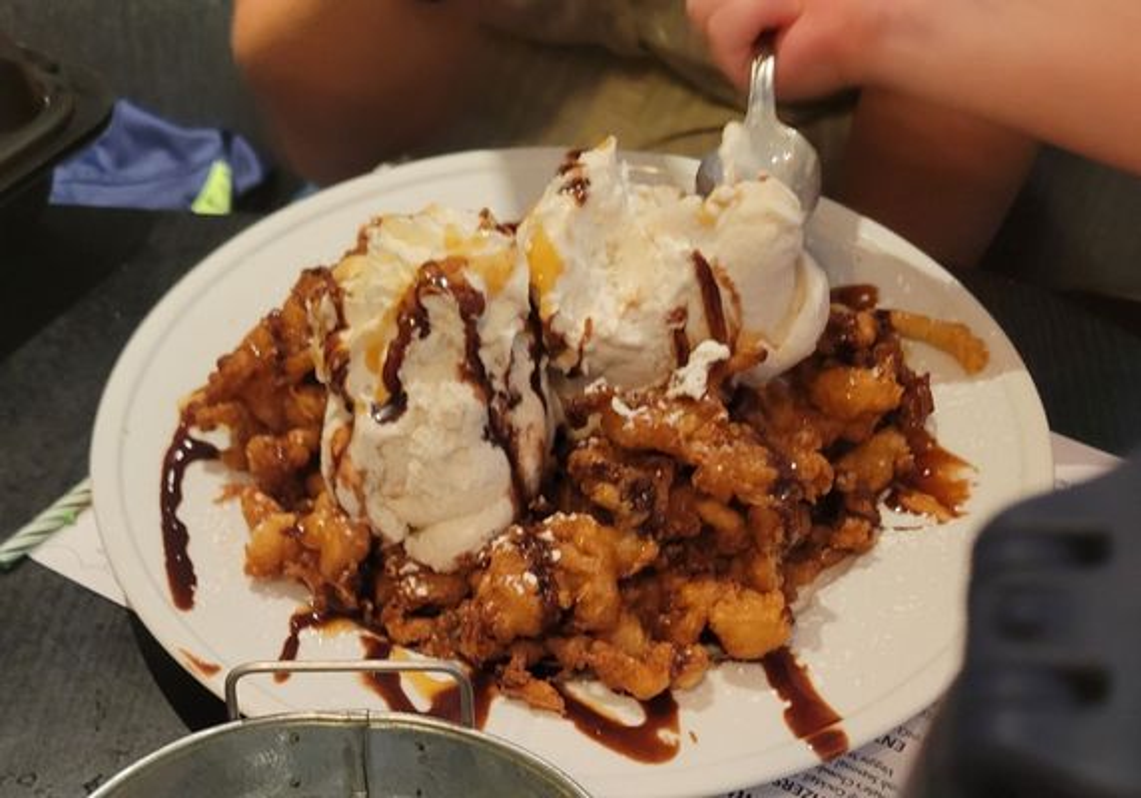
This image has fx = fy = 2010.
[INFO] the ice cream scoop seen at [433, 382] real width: 2.2 inches
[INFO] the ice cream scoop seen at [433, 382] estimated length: 3.8 inches
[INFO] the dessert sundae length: 8.6 inches
